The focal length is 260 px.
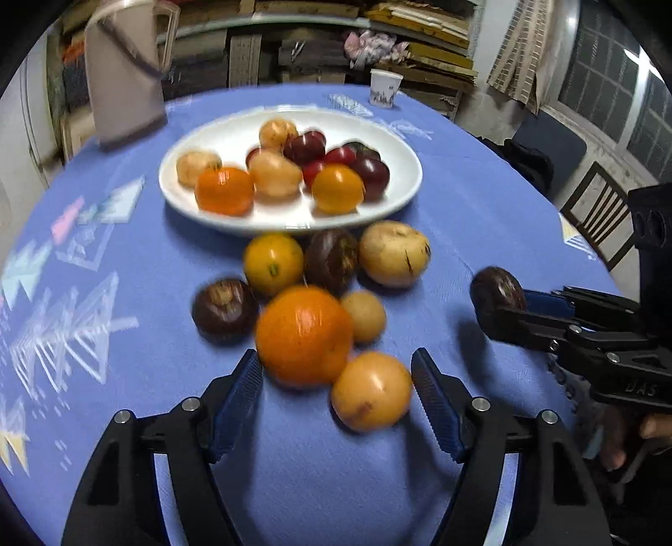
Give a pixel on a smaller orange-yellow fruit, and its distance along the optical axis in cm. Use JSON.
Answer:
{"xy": [372, 391], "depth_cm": 10.5}

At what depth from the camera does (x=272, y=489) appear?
0.094 metres

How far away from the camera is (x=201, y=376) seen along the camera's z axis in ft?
0.405

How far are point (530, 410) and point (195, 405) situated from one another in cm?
19.0

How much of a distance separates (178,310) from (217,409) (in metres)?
0.102

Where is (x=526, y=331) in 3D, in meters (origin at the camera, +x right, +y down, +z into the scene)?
(0.089, 0.021, 0.097)

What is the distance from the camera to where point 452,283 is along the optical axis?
0.183 meters

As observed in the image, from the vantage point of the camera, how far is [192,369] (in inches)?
4.90

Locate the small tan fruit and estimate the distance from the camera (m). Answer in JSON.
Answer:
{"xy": [364, 317], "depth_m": 0.133}

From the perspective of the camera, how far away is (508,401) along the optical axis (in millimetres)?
128

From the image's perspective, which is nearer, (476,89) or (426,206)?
(426,206)

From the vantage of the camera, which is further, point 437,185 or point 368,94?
point 368,94

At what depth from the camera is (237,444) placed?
10.5 centimetres

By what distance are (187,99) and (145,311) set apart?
2.076 feet

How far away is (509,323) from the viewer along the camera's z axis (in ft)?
0.343

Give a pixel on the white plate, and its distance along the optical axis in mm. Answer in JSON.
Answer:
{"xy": [391, 139], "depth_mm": 266}

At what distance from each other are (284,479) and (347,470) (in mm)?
31

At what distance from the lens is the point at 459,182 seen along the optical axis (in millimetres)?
286

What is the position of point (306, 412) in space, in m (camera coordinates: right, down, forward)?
(-0.016, 0.065, 0.121)

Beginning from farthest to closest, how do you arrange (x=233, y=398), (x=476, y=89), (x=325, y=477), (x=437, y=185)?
1. (x=476, y=89)
2. (x=437, y=185)
3. (x=325, y=477)
4. (x=233, y=398)
